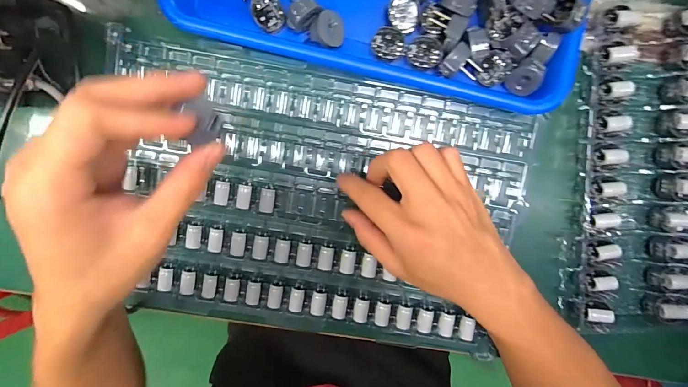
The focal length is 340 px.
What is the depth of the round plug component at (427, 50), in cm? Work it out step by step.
Endpoints: (405, 52), (443, 52)
Actual size ≈ 3.1 cm
Size in the image = 443 - 405 = 38 px
Depth = focal length · actual size / size in the image = 340 · 3.1 / 38 = 27.7 cm
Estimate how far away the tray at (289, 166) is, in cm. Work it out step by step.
Endpoints: (104, 64), (538, 127)
Actual size ≈ 38.4 cm
Size in the image = √((538 - 104)² + (127 - 64)²) = 439 px
Depth = focal length · actual size / size in the image = 340 · 38.4 / 439 = 29.7 cm
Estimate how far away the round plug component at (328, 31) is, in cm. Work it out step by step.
Endpoints: (326, 9), (326, 47)
Actual size ≈ 3.1 cm
Size in the image = 47 - 9 = 38 px
Depth = focal length · actual size / size in the image = 340 · 3.1 / 38 = 27.7 cm
